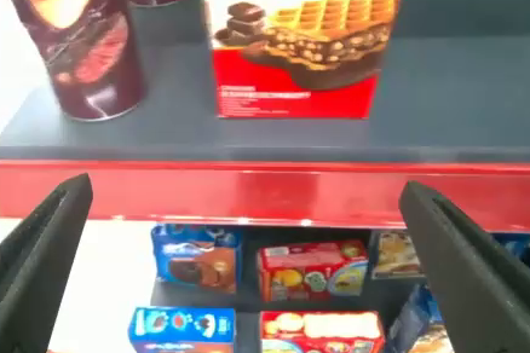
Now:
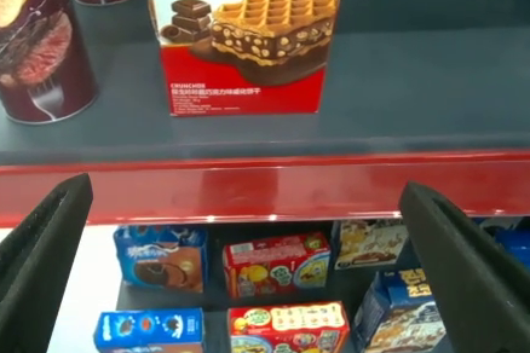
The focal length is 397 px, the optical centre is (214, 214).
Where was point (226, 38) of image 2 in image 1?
[280, 41]
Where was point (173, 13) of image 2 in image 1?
[229, 17]
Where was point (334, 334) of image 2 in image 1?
[368, 345]
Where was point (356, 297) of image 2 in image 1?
[393, 309]
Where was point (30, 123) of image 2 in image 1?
[83, 120]
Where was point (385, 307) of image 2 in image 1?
[424, 321]
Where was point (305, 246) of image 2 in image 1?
[342, 253]
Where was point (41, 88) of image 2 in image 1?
[95, 87]
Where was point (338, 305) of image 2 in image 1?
[373, 315]
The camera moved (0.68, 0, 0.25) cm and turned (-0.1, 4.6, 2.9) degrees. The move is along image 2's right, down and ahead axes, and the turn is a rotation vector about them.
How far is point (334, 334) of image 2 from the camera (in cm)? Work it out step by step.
Match in image 1: (368, 345)
Lens distortion: small
Corrected for the turn = (368, 345) rotated by (0.1, -4.6, -2.9) degrees = (338, 334)
Disparity in x = 338 − 334 = 4 px, too small to triangulate
Estimated depth ≈ 50.3 cm
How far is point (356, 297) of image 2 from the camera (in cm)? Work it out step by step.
Match in image 1: (393, 309)
Lens distortion: small
Corrected for the turn = (393, 309) rotated by (0.1, -4.6, -2.9) degrees = (360, 297)
Disparity in x = 360 − 356 = 4 px, too small to triangulate
Estimated depth ≈ 61.6 cm
